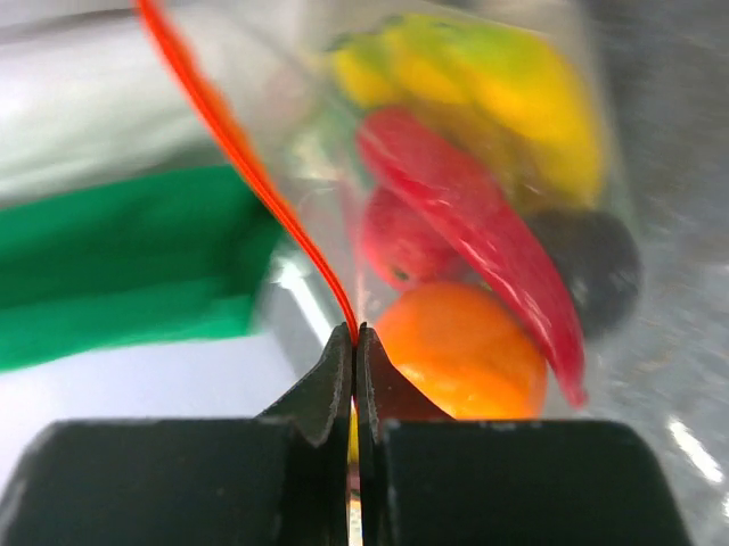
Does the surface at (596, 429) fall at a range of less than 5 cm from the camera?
Yes
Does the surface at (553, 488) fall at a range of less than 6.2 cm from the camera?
Yes
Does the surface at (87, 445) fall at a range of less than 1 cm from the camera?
No
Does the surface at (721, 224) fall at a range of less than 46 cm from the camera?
Yes
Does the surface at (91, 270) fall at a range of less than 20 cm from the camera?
Yes
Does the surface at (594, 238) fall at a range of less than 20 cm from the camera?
No
